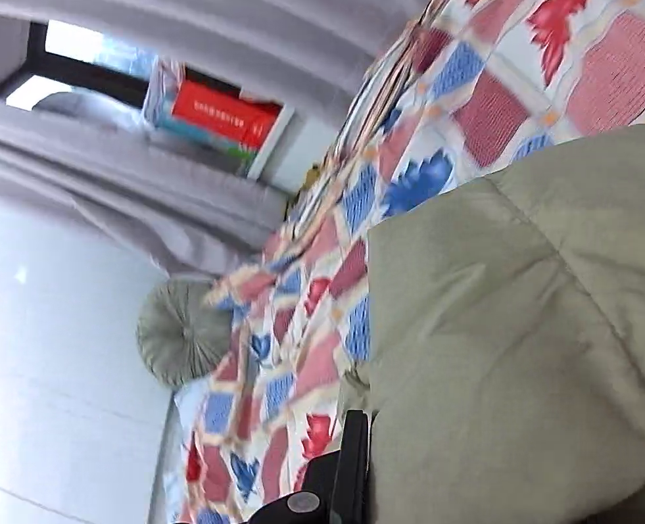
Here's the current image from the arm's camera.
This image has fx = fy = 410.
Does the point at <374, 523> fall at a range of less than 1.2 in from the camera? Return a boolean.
False
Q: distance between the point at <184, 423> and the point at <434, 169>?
~37.4 in
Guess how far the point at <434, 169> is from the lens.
~20.1 in
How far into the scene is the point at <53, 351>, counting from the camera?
~43.0 in
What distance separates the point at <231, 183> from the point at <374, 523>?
~49.4 in
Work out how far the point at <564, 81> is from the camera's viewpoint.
~13.1 in
